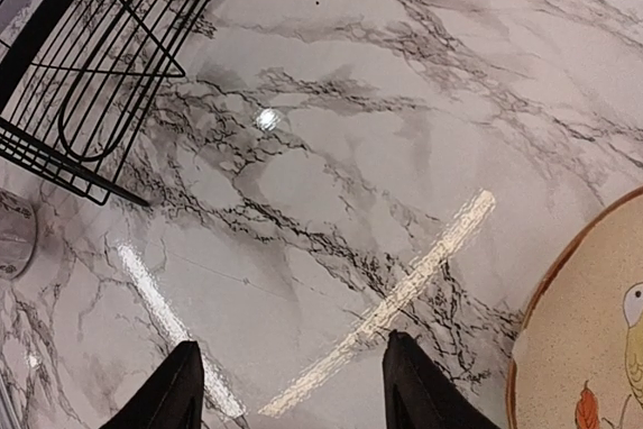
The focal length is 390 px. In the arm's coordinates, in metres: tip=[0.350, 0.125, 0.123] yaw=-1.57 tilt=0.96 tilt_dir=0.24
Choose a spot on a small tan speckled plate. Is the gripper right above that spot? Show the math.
Small tan speckled plate: pixel (597, 346)
Where the gripper would land: (358, 345)
Gap right in the picture ≈ 0.129 m
Gap up in the picture ≈ -0.020 m
Picture right, in the arm's axes = (cos(yaw), sin(yaw)) = (cos(-1.57), sin(-1.57)) = (0.001, -1.000)
Picture up, in the arm's axes = (-sin(yaw), cos(yaw)) = (1.000, 0.001)
Move = gap right × picture right + gap up × picture up = 0.129 × (0.001, -1.000) + (-0.020) × (1.000, 0.001) = (-0.020, -0.129) m
New position = tip + move = (0.350, 0.125) + (-0.020, -0.129) = (0.330, -0.004) m
Distance to move = √((-0.020)² + (-0.129)²) = 0.131 m
Lined up (within 0.02 m)? 0.131 ≥ 0.02, so no
